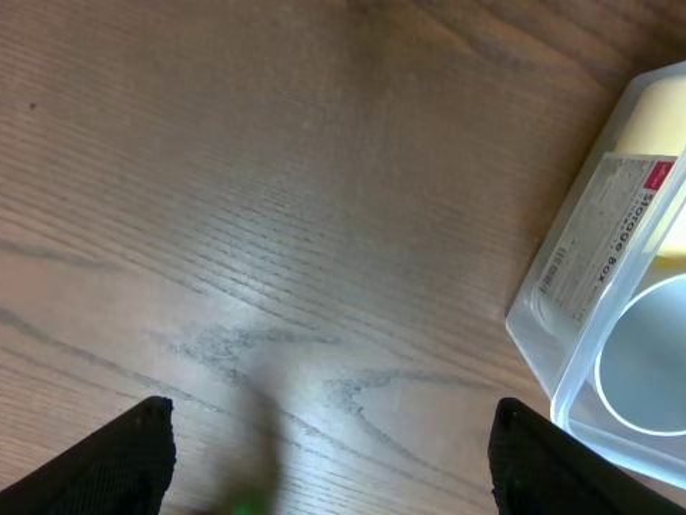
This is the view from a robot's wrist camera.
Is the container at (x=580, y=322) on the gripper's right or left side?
right

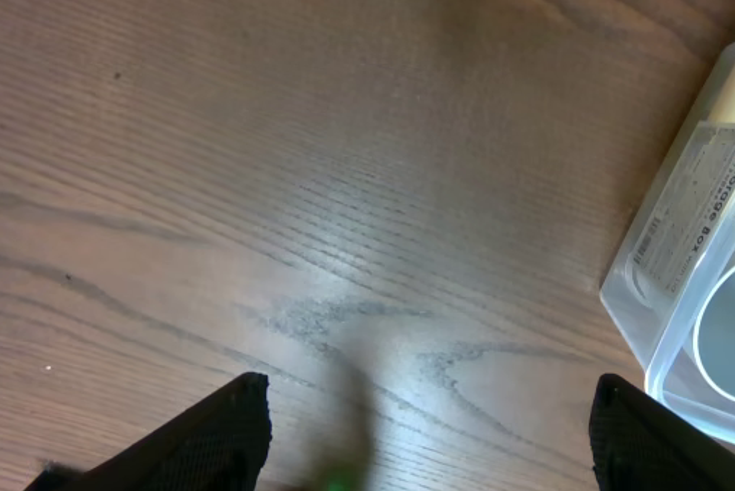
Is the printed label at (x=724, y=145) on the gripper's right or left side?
right

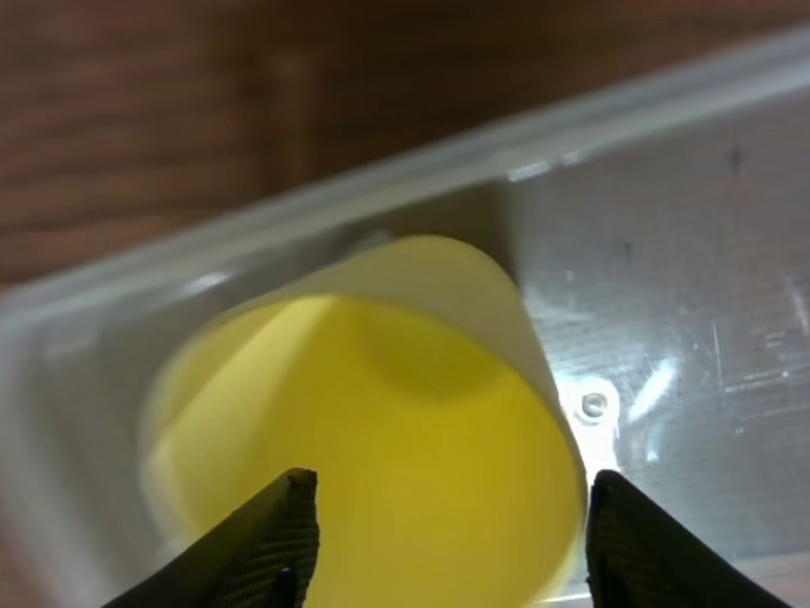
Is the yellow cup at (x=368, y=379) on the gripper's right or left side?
left

